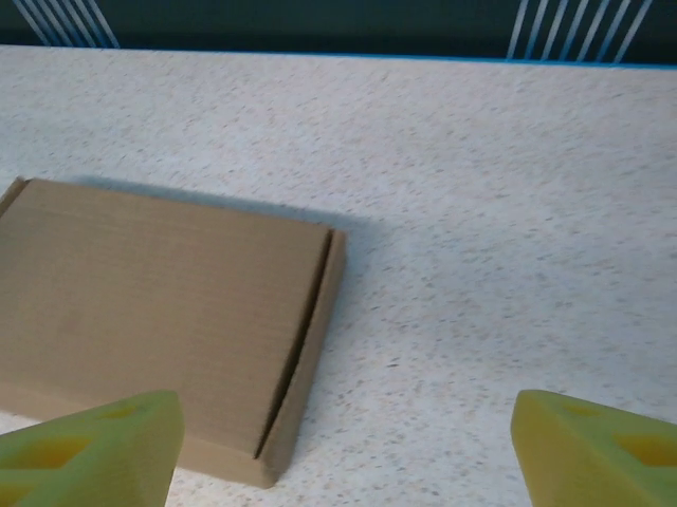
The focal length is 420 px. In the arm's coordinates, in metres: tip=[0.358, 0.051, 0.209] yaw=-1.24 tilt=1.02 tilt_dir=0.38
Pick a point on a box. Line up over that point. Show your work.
Box: at (160, 317)
Going straight down, the gripper lands at: (370, 477)
Offset right in the image ≈ -0.131 m
Offset up in the image ≈ 0.089 m
Image right, in the arm's axes = (cos(yaw), sin(yaw)) = (cos(-1.24), sin(-1.24)) = (0.325, -0.946)
Image up, in the arm's axes = (-sin(yaw), cos(yaw)) = (0.946, 0.325)
Move = offset right * image right + offset up * image up = -0.131 * (0.325, -0.946) + 0.089 * (0.946, 0.325) = (0.042, 0.153) m
Goal = tip + move = (0.358, 0.051) + (0.042, 0.153) = (0.400, 0.204) m
Distance to move = sqrt(0.042^2 + 0.153^2) = 0.159 m
Lined up already (within 0.02 m)? 0.159 >= 0.02, so no
